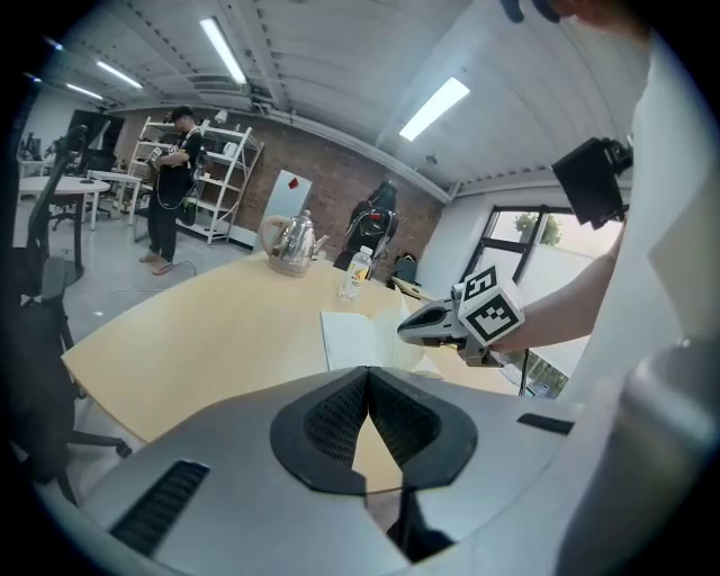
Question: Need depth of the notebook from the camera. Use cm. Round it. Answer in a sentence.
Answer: In this image, the depth of the notebook is roughly 39cm.

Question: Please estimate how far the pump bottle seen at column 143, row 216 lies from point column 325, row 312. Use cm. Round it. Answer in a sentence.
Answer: I can't tell, because I don't see any pump bottle.

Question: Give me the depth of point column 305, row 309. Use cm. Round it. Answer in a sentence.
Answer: From the lens, point column 305, row 309 is about 41cm away.

